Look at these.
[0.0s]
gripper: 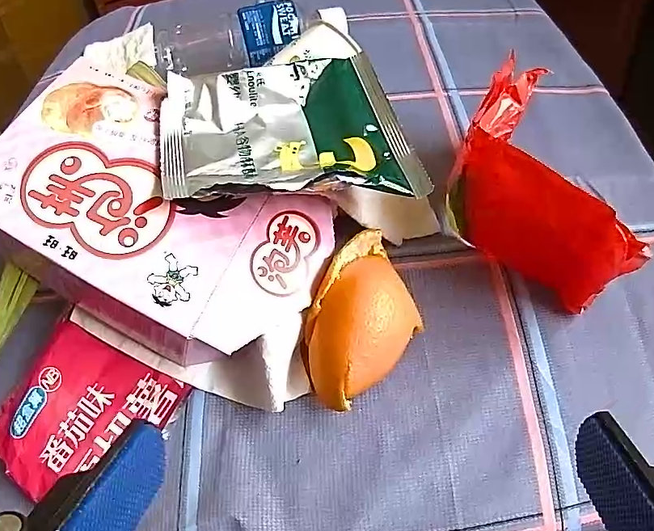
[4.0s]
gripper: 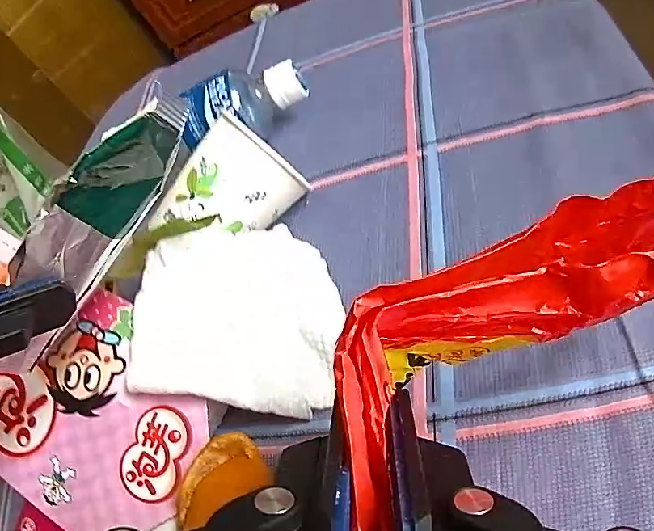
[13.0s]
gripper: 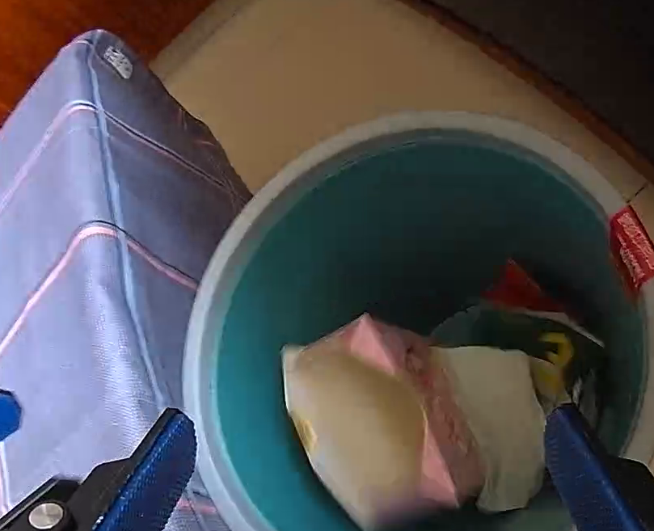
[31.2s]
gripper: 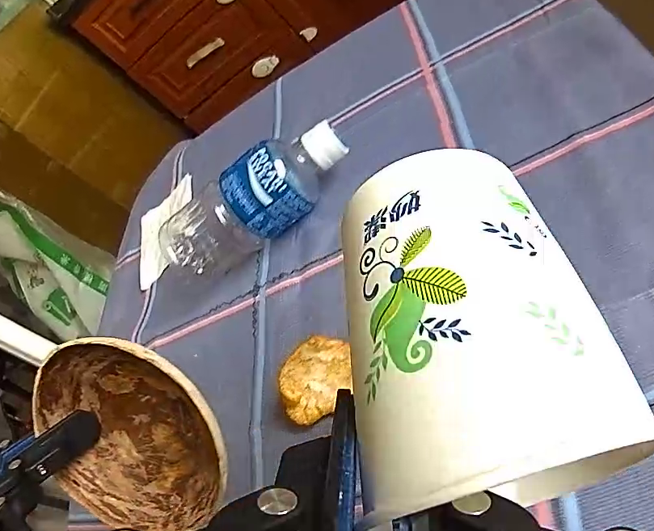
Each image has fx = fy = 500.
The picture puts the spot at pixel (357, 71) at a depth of 0.457 m.
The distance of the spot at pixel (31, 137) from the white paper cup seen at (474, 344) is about 1.210 m.
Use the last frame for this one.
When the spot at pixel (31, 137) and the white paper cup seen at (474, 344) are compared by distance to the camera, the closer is the white paper cup seen at (474, 344).
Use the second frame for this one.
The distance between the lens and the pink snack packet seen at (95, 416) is 0.210 m.
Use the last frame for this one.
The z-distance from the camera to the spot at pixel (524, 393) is 0.087 m.
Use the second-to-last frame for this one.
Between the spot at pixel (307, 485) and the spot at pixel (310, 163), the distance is 0.175 m.
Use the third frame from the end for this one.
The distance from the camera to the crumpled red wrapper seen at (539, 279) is 0.128 m.
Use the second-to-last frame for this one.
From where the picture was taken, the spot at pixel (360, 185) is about 0.278 m away.
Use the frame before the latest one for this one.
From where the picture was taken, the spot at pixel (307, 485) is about 0.254 m away.
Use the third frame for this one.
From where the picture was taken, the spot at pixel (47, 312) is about 0.265 m away.
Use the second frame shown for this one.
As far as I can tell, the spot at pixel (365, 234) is 0.270 m from the camera.
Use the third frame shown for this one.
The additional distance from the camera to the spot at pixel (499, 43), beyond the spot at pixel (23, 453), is 0.394 m.
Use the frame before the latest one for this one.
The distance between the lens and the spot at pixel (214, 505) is 0.202 m.
